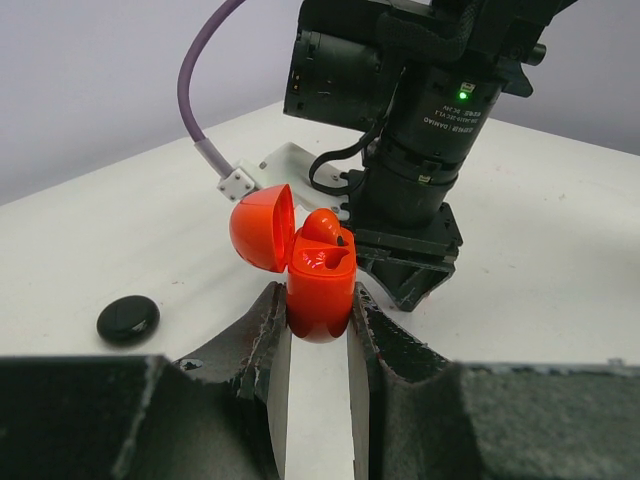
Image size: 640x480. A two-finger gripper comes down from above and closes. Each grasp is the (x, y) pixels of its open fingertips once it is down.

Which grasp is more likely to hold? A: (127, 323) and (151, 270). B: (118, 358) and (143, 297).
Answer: B

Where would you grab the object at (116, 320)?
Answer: [[88, 346], [171, 306]]

